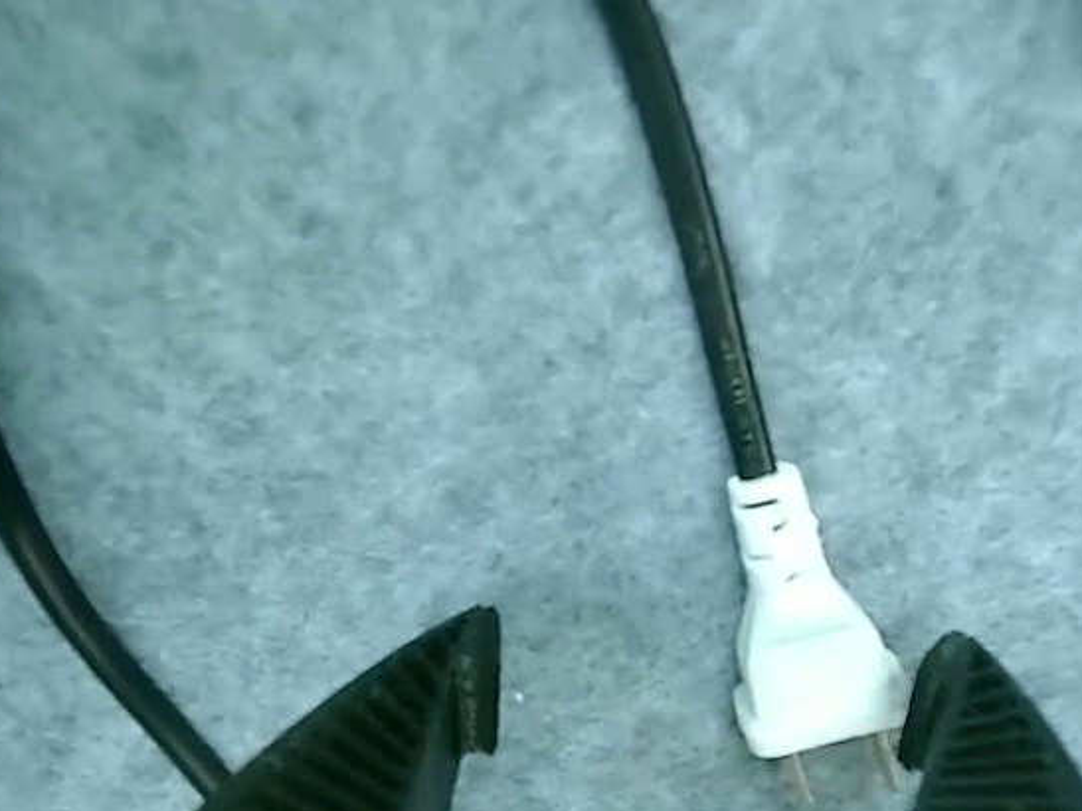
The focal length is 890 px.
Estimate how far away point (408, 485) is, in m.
0.125
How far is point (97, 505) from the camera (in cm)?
12.7
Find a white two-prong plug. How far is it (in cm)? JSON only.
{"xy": [819, 677], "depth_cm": 12.3}
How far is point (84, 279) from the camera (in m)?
0.115
